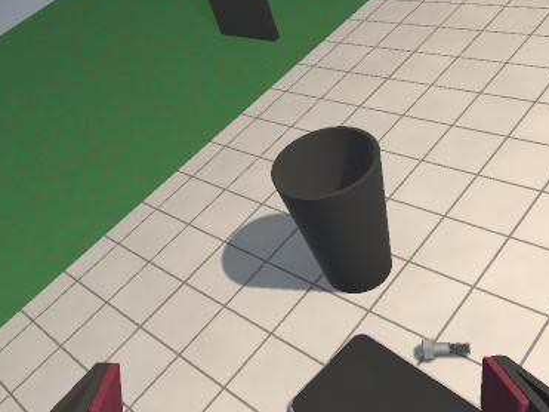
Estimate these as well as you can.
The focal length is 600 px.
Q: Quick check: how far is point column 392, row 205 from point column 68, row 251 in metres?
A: 1.910 metres.
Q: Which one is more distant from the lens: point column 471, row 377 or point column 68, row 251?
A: Point column 68, row 251.
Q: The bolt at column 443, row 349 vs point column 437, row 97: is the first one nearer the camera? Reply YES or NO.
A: YES.
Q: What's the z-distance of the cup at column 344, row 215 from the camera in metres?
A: 0.395 metres.
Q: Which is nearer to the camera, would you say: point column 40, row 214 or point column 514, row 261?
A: Point column 514, row 261.
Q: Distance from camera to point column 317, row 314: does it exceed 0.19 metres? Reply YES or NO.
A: YES.
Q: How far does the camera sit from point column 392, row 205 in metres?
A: 0.517 metres.
